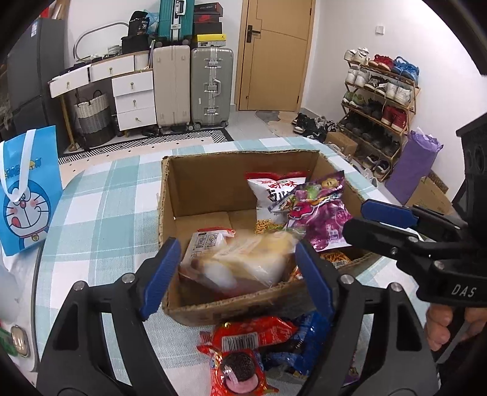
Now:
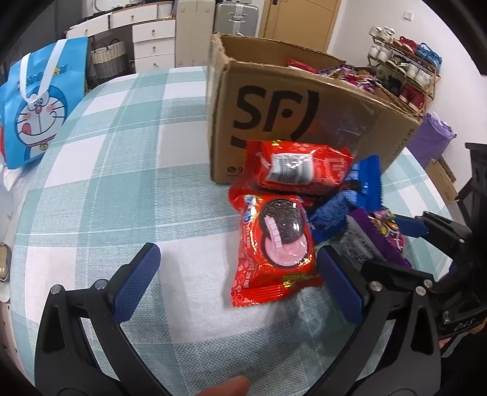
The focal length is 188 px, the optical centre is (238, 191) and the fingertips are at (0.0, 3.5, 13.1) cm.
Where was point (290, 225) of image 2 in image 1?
[244, 370]
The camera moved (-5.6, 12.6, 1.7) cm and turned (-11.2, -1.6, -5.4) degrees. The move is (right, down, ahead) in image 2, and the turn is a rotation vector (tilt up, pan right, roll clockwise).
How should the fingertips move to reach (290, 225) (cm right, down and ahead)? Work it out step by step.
In image 1: (244, 370)
Lens distortion: too large to triangulate
Depth ≈ 11.4 cm
Right of the camera ≈ 3.3 cm
Down from the camera ≈ 2.1 cm
From the fingertips = (right, down, depth) − fingertips = (3.3, 2.1, 11.4) − (0.0, 3.5, 13.1) = (3.3, -1.4, -1.7) cm
Between the fingers? maybe
